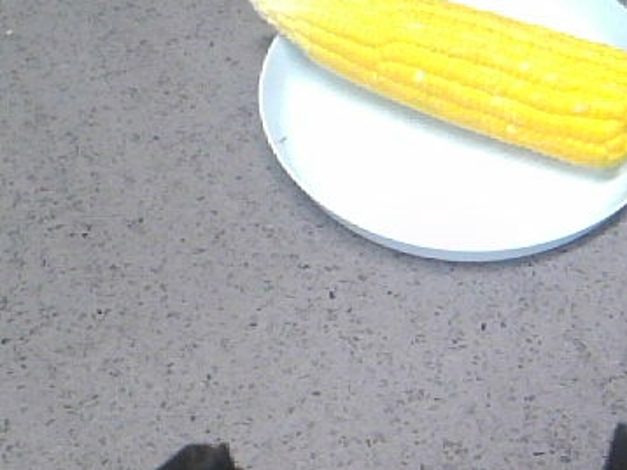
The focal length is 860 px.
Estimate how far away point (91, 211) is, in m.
0.364
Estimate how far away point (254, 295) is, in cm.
34.2
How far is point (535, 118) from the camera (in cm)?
35.1
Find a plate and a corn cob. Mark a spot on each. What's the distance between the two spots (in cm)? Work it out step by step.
Plate: pixel (429, 188), depth ~ 36.8 cm
Corn cob: pixel (531, 86), depth ~ 34.7 cm
Gap across the image ~ 5.6 cm
Depth gap = 36.8 - 34.7 = 2.1 cm
Distance = sqrt(gap across the image**2 + depth gap**2) = sqrt(5.6**2 + 2.1**2) = 6.0 cm
